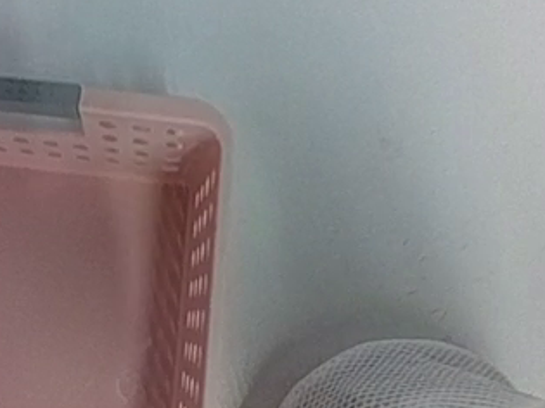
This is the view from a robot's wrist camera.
the spot at column 500, row 223 distance from lens:
35 centimetres
depth of the spot at column 281, row 144:
33 centimetres
the spot at column 111, row 246 depth value:
30 centimetres
depth reading for the spot at column 443, row 277:
34 centimetres
the spot at column 199, row 71 → the spot at column 111, row 246 length:
11 centimetres
the spot at column 199, row 71 depth (from camera):
33 centimetres
range to the spot at column 246, row 21:
34 centimetres
